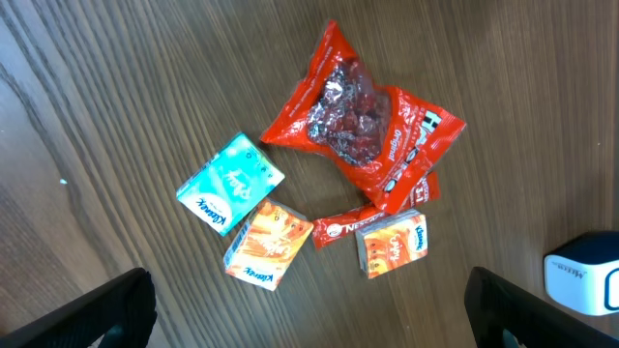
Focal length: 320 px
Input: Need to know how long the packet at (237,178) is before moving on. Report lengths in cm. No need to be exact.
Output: I'd guess 7 cm.
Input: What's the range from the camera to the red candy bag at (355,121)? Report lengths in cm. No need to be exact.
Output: Roughly 27 cm from the viewpoint.
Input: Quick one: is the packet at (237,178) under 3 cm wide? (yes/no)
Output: no
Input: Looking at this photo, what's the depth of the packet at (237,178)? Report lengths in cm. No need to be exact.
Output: I'd estimate 25 cm.
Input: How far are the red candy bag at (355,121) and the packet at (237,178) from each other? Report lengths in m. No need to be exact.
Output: It comes to 0.11 m.
